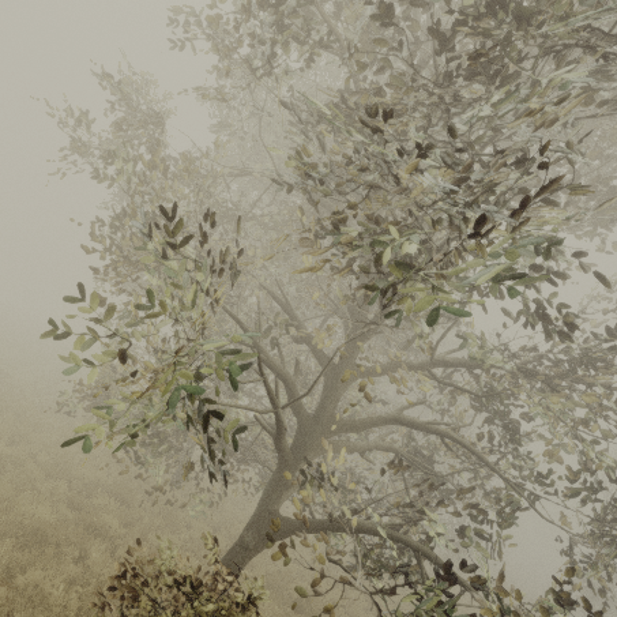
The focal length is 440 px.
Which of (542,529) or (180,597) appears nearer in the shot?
(180,597)

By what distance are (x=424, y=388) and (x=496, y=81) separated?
11.3ft

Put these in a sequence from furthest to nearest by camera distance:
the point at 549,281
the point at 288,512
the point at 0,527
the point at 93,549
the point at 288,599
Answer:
the point at 288,512, the point at 288,599, the point at 93,549, the point at 0,527, the point at 549,281

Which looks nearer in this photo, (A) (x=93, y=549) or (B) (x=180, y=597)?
(B) (x=180, y=597)

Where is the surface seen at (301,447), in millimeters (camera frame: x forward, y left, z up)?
(8112, 164, -2489)

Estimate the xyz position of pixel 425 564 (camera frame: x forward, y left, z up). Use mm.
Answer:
(23772, -5816, -12936)

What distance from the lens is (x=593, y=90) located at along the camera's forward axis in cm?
445

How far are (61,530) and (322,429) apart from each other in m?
5.28

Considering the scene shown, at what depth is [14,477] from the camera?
989 cm

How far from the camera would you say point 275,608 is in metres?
10.5

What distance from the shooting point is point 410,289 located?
267cm

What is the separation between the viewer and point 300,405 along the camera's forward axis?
798 centimetres

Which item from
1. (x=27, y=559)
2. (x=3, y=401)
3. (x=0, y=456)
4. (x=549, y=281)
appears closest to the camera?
(x=549, y=281)

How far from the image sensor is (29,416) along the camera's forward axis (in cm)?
1376

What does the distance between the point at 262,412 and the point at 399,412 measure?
3.07 m

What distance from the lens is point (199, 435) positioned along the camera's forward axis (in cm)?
413

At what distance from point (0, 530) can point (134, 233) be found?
5984mm

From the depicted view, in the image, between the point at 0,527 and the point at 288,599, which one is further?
the point at 288,599

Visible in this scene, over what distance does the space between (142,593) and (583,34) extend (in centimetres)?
616

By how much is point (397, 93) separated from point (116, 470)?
13970mm

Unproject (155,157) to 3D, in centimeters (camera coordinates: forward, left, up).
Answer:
(684, 253, 250)

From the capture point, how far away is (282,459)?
765cm
